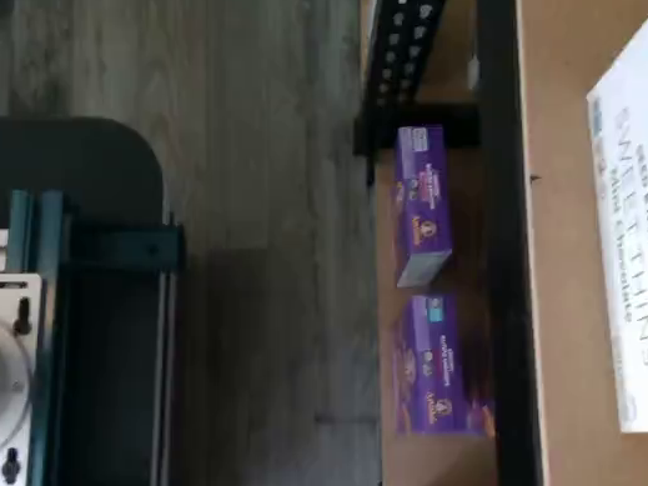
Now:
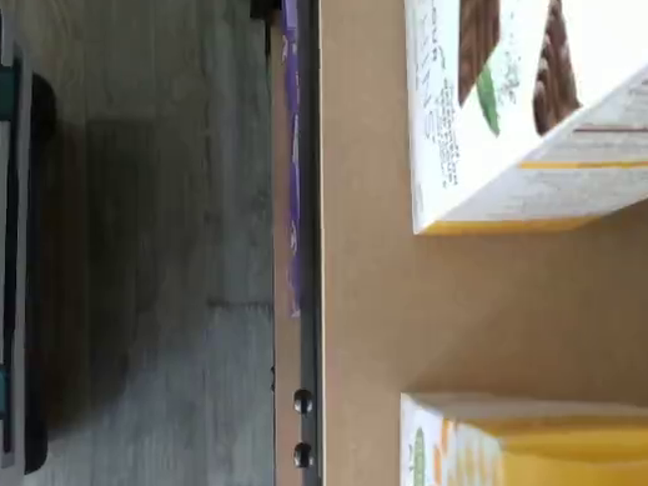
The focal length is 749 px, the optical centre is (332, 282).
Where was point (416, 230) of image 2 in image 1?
[624, 429]
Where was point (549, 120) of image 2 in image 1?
out of view
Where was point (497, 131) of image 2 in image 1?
out of view
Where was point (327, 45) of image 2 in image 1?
[539, 275]
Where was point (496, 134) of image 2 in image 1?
out of view
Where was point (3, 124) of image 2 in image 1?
[163, 275]
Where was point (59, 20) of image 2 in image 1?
[183, 164]
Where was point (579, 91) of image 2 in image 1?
out of view
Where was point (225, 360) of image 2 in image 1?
[332, 477]
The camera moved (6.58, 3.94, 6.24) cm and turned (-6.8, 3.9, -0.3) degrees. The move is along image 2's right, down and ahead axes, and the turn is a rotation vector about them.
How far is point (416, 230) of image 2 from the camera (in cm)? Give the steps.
Match in image 1: (624, 429)
Lens distortion: small
With the camera's turn undone = (624, 429) rotated by (6.8, -3.9, 0.3) degrees = (562, 337)
Parallax in x = 562 - 416 = 146 px
Pixels from centre = 562 - 332 = 230 px
Depth = (focal length × move right - pixels from centre × move ahead) / parallax = (749 × 6.58 - 230 × 6.24) / 146 = (4928.42 - 1435.2) / 146 = 3493.22 / 146 = 23.9 cm
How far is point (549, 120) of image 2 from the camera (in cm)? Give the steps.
Match in image 1: out of view, so can't triangulate
Depth by eye ≈ 13.0 cm
